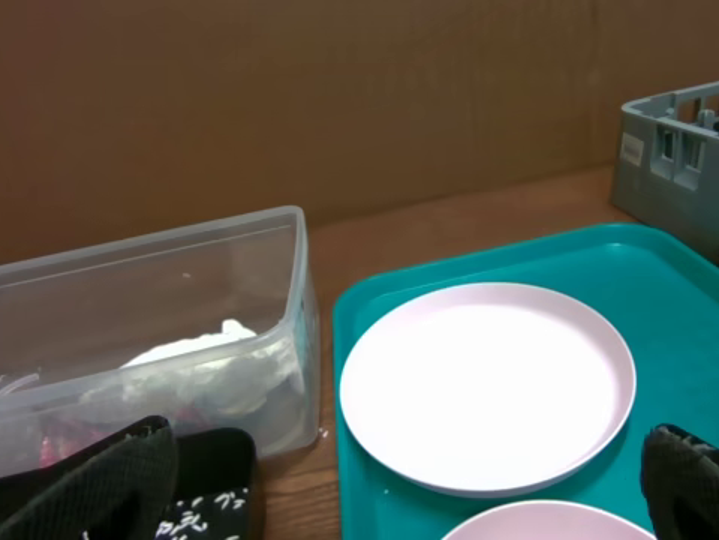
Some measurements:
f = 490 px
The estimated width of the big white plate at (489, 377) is 0.180m.
